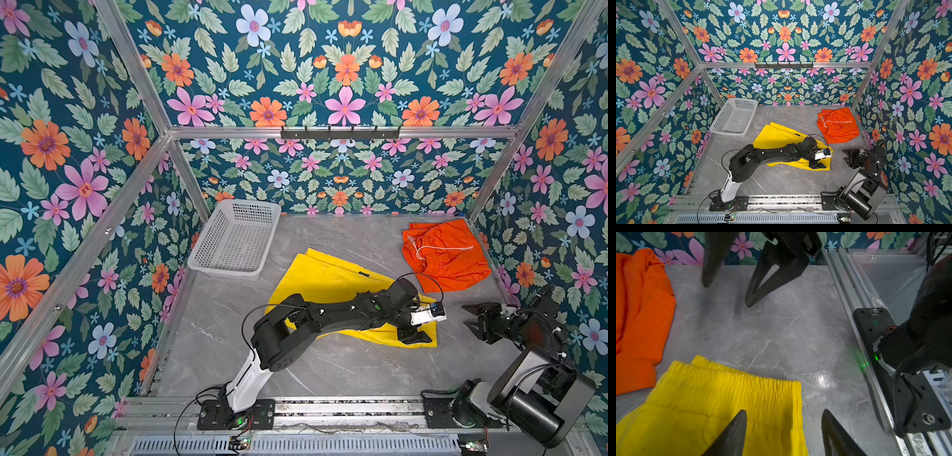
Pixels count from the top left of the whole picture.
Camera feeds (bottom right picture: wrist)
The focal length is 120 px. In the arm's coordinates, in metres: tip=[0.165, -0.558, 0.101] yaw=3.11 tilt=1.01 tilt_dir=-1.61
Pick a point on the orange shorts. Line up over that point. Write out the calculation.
Orange shorts: pixel (638, 319)
Spot straight below the gripper: (782, 420)
Offset right in the image ≈ -0.225 m
Offset up in the image ≈ 0.129 m
Image right, in the arm's axes = (cos(yaw), sin(yaw)) = (cos(3.11), sin(3.11)) = (-1.000, 0.032)
Image up, in the arm's axes = (-sin(yaw), cos(yaw)) = (-0.032, -1.000)
Move = offset right · image right + offset up · image up = -0.225 · (-1.000, 0.032) + 0.129 · (-0.032, -1.000) = (0.221, -0.136) m
Target = tip + move = (0.165, -0.558) + (0.221, -0.136) = (0.386, -0.694) m
Length of the move = √(0.221² + (-0.136)²) = 0.259 m
Lined up to begin with (within 0.02 m)? 0.259 ≥ 0.02, so no
